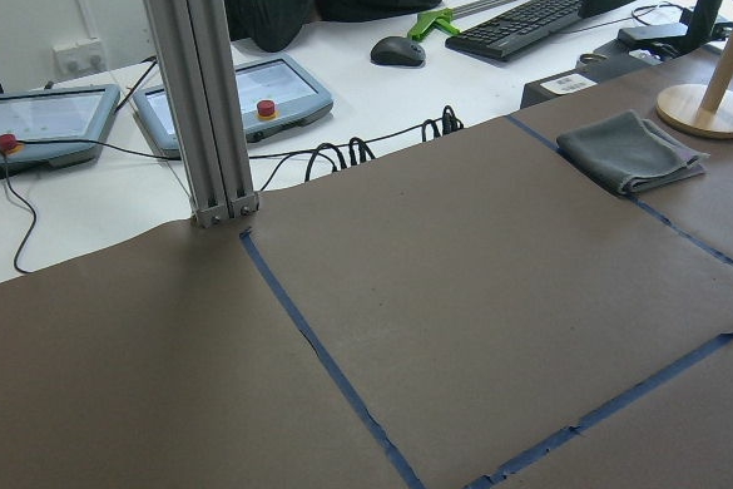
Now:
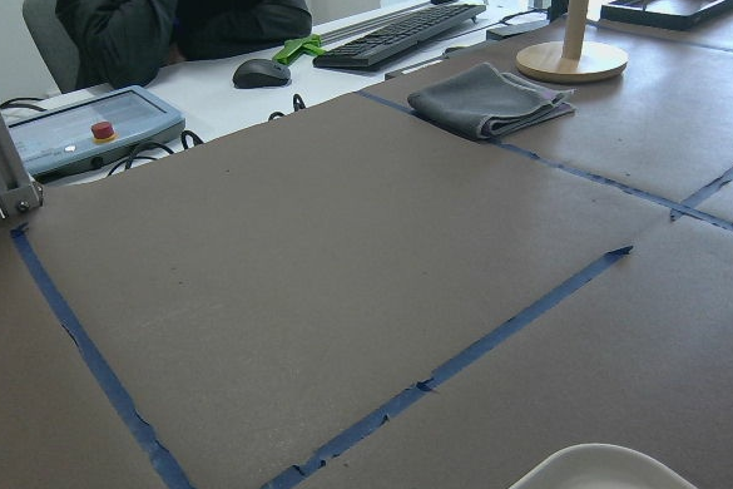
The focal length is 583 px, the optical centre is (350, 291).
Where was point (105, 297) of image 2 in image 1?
[325, 309]
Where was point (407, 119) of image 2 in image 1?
[554, 159]
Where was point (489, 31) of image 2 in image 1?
[621, 31]
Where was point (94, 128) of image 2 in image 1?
[259, 106]
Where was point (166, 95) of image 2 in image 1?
[310, 66]
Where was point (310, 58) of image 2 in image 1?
[442, 35]
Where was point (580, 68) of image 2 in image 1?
[716, 123]
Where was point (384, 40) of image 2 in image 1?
[517, 28]
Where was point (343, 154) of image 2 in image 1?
[499, 191]
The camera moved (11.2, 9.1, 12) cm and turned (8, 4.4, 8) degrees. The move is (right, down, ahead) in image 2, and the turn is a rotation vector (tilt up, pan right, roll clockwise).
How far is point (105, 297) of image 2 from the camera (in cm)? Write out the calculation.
Match in image 1: (325, 309)
Lens distortion: small
Without the rotation = (325, 309) rotated by (-8, -4.4, -8) degrees = (288, 398)
Disparity in x = 288 - 105 = 183 px
Pixels from centre = 288 - 350 = -62 px
Depth = (focal length · move right - pixels from centre · move ahead) / disparity = (583 · 11.2 - (-62) · 12) / 183 = (6529.6 - (-744)) / 183 = 7273.6 / 183 = 39.7 cm
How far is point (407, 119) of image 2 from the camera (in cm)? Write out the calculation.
Match in image 1: (554, 159)
Lens distortion: small
Without the rotation = (554, 159) rotated by (-8, -4.4, -8) degrees = (487, 222)
Disparity in y = 222 - 119 = 103 px
Pixels from centre = 222 - 291 = -69 px
Depth = (focal length · move down - pixels from centre · move ahead) / disparity = (583 · 9.1 - (-69) · 12) / 103 = (5305.3 - (-828)) / 103 = 6133.3 / 103 = 59.5 cm
